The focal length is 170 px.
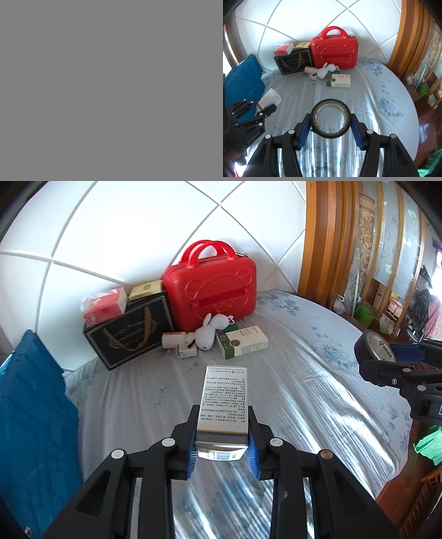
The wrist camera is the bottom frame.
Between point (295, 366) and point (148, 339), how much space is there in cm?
45.9

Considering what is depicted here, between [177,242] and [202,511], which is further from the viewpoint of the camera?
[177,242]

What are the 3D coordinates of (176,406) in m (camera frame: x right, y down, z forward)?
(-0.109, 0.098, 0.401)

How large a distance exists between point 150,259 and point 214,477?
64.2cm

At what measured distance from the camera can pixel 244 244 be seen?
21.80 inches

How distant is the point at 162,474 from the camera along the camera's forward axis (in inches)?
2.26

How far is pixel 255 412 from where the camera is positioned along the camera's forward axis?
38.0 cm

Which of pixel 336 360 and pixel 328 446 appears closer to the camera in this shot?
pixel 328 446

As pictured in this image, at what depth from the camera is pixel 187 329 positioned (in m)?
0.524

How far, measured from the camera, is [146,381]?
1.498ft

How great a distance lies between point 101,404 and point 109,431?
0.100 m

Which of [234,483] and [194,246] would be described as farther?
[194,246]

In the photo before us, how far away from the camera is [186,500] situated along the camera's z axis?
0.257m

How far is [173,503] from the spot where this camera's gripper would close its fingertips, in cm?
28.7

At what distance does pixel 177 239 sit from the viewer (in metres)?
0.437

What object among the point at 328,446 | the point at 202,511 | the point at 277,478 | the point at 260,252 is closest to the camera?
the point at 277,478

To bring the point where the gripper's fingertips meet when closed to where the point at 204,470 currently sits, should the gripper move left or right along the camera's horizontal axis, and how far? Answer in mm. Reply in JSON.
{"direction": "left", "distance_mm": 34}

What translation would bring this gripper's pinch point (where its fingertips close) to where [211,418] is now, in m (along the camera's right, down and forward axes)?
(-0.005, -0.004, -0.034)

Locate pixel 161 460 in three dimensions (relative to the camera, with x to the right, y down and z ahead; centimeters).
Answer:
(-2.7, 4.3, 6.6)

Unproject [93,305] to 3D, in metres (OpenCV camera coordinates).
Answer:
(-0.335, -0.166, 0.334)

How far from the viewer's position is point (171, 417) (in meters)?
0.384

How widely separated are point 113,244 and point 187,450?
0.589 m

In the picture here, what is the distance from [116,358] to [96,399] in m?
0.151

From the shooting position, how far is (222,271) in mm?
438

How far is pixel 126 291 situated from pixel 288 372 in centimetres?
58.1

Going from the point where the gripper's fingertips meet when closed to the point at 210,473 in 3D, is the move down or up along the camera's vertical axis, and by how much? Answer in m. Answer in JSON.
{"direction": "down", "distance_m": 0.183}

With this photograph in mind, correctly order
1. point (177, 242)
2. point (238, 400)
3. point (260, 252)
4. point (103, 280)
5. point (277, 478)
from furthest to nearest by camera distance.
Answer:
point (260, 252), point (177, 242), point (103, 280), point (238, 400), point (277, 478)
